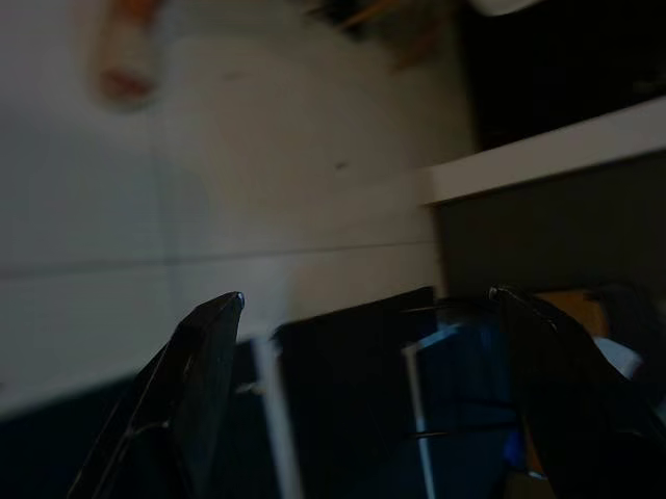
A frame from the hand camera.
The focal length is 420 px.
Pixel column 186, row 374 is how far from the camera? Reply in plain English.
From the lens, pixel column 186, row 374 is about 74 millimeters away.
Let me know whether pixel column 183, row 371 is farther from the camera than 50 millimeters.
Yes
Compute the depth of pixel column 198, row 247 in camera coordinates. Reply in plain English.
The z-distance from the camera to pixel column 198, row 247 is 872 millimeters.
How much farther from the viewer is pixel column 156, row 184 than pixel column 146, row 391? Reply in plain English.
The additional distance from the camera to pixel column 156, row 184, beyond pixel column 146, row 391, is 769 millimeters.
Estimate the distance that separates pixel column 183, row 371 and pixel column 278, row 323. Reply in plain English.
Between pixel column 183, row 371 and pixel column 278, row 323, the distance is 925 millimeters.
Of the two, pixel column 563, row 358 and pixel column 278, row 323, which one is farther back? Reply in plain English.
Seen from the camera, of pixel column 563, row 358 and pixel column 278, row 323 the further one is pixel column 278, row 323.
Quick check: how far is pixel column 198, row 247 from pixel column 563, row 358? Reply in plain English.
distance from pixel column 198, row 247 to pixel column 563, row 358 is roughly 855 millimeters
